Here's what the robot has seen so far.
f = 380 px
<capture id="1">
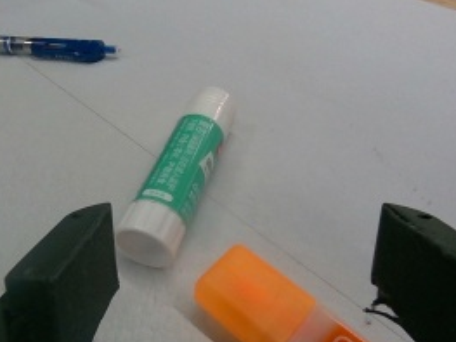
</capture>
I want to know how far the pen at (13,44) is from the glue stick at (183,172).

0.192 meters

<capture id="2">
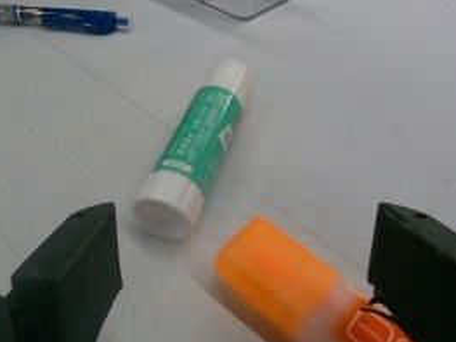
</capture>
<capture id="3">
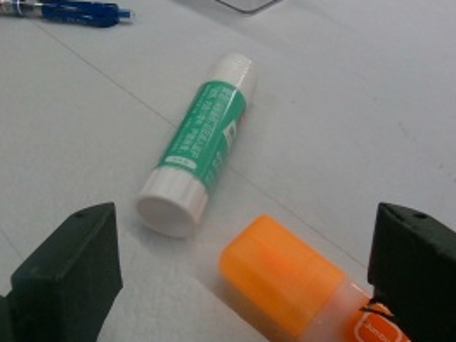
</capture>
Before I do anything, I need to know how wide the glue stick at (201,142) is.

0.023 meters

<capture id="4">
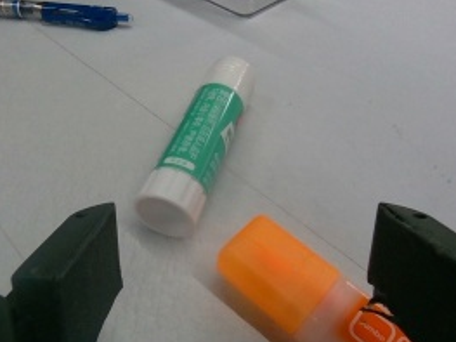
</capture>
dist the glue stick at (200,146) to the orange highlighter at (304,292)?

0.069 meters

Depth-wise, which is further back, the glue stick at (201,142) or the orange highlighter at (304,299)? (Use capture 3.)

the glue stick

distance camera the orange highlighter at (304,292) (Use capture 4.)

0.121 meters

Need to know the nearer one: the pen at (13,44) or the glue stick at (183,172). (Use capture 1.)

the glue stick

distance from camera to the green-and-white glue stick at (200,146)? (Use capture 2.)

0.153 meters

